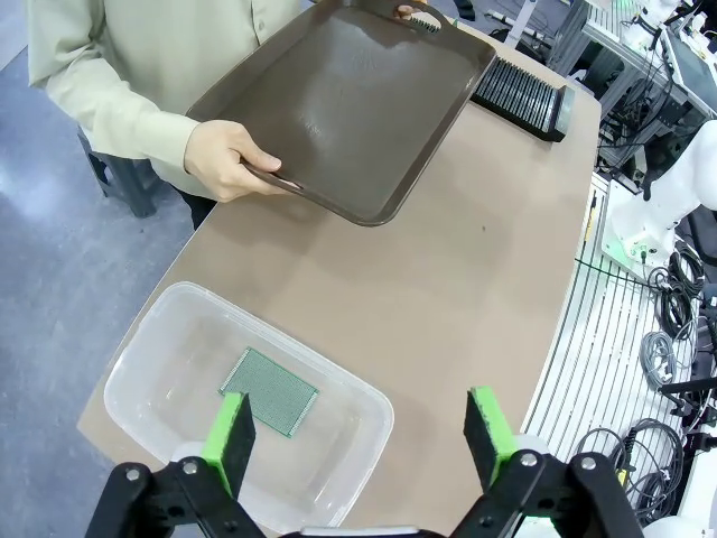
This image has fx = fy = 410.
<question>Distance from camera: which is greater, the point at x=394, y=411 or the point at x=93, y=165?</question>
<answer>point at x=93, y=165</answer>
